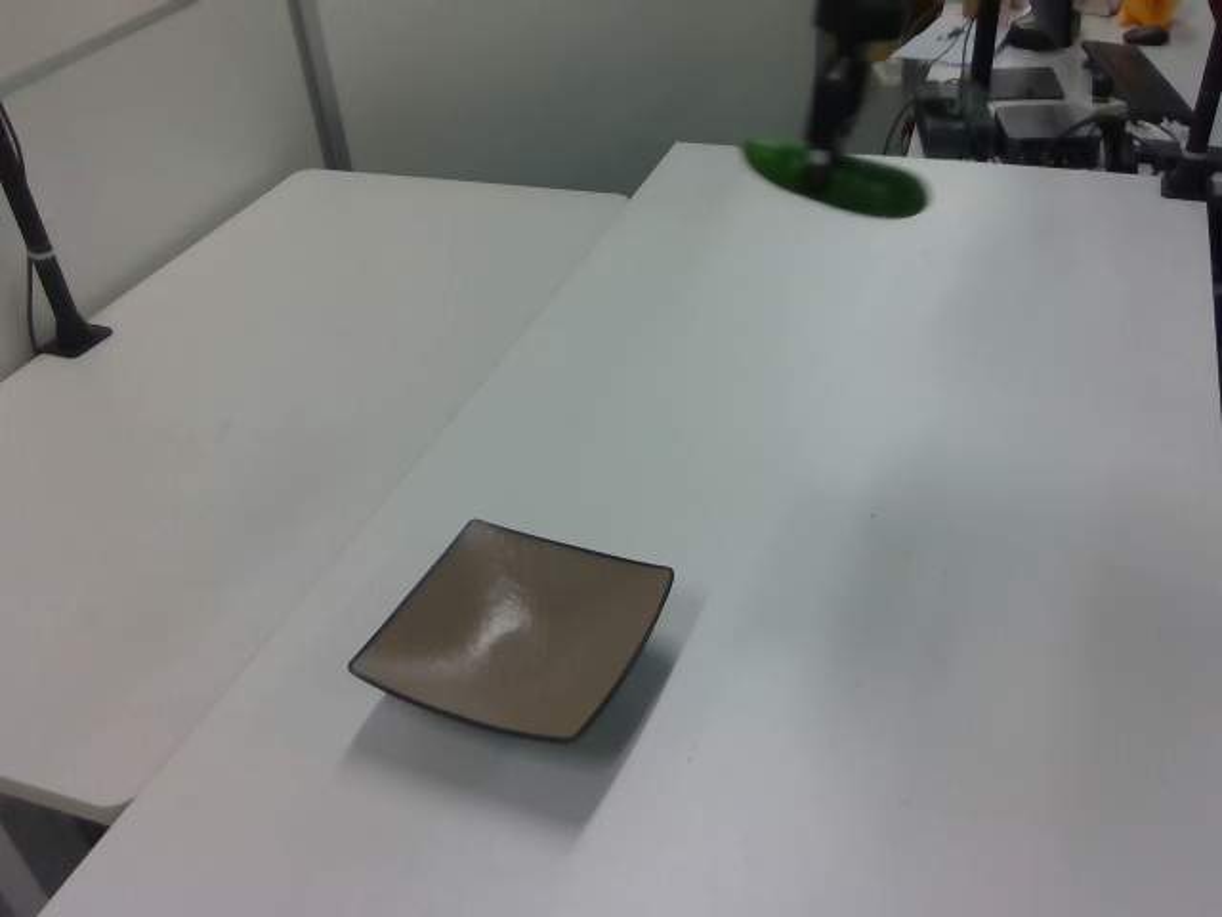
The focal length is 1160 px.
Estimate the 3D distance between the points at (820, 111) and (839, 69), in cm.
3.5
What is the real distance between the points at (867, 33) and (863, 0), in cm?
2.5
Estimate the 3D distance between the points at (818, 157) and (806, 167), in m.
0.013
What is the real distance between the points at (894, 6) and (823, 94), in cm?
8.7
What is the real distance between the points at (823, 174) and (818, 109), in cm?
6.7
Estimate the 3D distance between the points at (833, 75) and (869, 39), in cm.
4.2
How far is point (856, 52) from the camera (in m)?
0.931
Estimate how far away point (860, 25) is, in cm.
91.9
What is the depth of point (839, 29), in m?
0.925
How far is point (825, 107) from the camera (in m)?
0.930
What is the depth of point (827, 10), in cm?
92.8
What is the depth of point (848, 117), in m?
0.958
